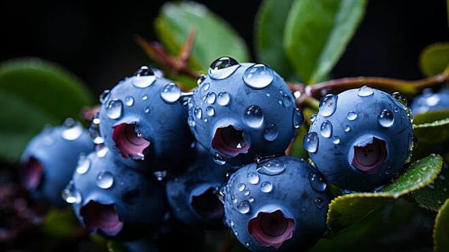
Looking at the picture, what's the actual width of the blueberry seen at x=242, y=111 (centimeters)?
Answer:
1.3 centimeters
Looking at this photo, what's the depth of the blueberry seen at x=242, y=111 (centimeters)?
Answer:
11.1 centimeters
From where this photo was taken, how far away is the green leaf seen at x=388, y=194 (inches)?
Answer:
4.0 inches
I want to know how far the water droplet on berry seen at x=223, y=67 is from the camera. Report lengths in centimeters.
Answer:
11.5 centimeters
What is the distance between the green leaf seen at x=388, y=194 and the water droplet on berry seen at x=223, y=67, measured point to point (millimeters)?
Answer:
29 millimeters
